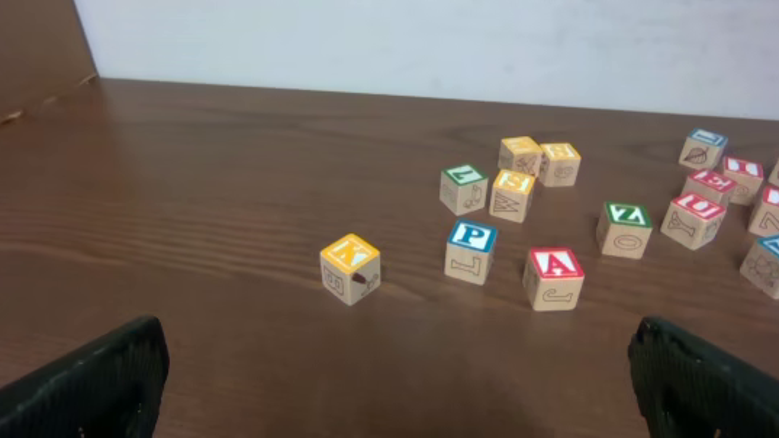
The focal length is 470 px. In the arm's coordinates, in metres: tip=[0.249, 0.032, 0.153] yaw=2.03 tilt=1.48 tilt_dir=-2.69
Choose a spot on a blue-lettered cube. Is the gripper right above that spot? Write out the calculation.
Blue-lettered cube: pixel (470, 242)
Going straight down, the gripper lands: below the image
Offset right in the image ≈ 0.056 m
Offset up in the image ≈ 0.190 m
Image right, in the arm's axes = (cos(yaw), sin(yaw)) = (cos(2.03), sin(2.03)) = (-0.443, 0.896)
Image up, in the arm's axes = (-sin(yaw), cos(yaw)) = (-0.896, -0.443)
Move = offset right * image right + offset up * image up = 0.056 * (-0.443, 0.896) + 0.190 * (-0.896, -0.443) = (-0.195, -0.034) m
Target = tip + move = (0.249, 0.032) + (-0.195, -0.034) = (0.054, -0.002) m
Distance to move = sqrt((-0.195)^2 + (-0.034)^2) = 0.198 m
Lined up (within 0.02 m)? 0.198 >= 0.02, so no
